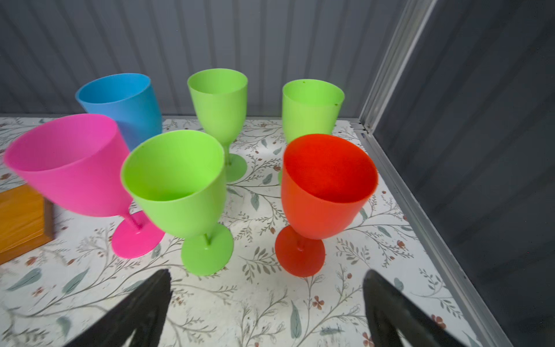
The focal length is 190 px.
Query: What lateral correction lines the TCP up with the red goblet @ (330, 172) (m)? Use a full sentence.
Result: Lining my fingers up with the red goblet @ (330, 172) takes a sideways move of 0.069 metres right.
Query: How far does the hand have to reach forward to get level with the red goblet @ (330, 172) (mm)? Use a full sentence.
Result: The approach-axis offset between the TCP and the red goblet @ (330, 172) is 138 millimetres.
